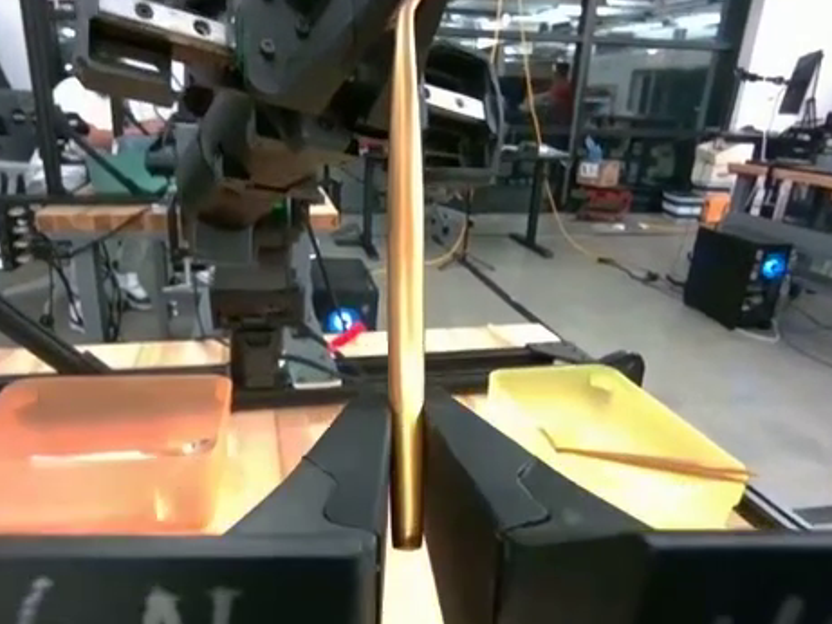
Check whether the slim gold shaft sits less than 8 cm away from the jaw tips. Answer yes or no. yes
